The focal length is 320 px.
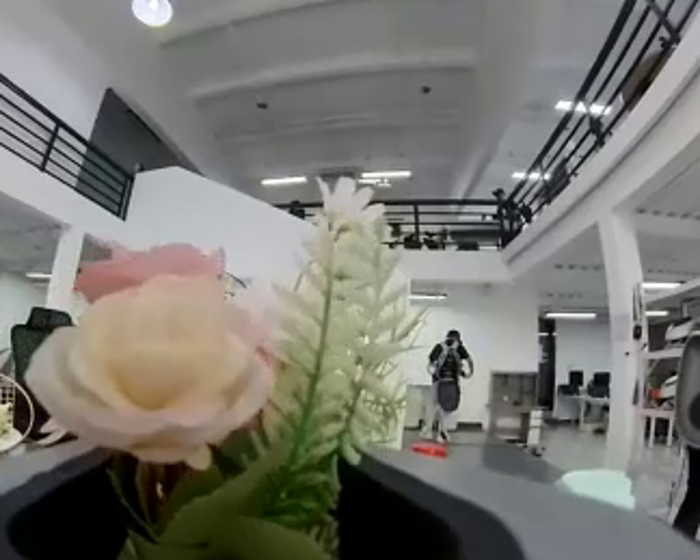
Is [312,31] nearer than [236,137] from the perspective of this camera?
Yes

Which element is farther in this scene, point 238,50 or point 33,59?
point 238,50

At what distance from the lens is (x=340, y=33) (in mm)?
5076

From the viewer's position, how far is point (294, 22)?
477.4cm

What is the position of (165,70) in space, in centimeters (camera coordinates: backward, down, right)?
(-509.7, -427.4, -330.6)

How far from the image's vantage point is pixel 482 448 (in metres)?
4.640

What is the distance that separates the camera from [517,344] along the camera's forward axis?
6022mm

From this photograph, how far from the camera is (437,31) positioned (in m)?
5.120

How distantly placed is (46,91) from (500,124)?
7.410 m

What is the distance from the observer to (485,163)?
6971 mm

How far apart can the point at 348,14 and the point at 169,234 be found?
4.656 m

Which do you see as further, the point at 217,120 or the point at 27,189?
the point at 217,120

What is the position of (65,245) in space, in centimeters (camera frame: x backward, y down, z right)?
(-313.1, -48.4, -358.8)

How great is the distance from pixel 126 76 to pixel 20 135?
2.513 m

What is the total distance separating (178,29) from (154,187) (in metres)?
3.051

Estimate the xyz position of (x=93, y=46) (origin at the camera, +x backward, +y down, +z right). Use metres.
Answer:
(-3.377, -3.812, -3.613)

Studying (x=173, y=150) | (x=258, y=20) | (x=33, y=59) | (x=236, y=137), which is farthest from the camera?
(x=236, y=137)

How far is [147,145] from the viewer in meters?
5.247

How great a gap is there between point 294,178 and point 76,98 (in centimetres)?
594.2

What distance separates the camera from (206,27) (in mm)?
4500

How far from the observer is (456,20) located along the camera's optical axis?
16.136 ft

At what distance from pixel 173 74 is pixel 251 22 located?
80.13 inches

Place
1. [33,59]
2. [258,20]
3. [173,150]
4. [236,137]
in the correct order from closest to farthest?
[33,59] → [258,20] → [173,150] → [236,137]
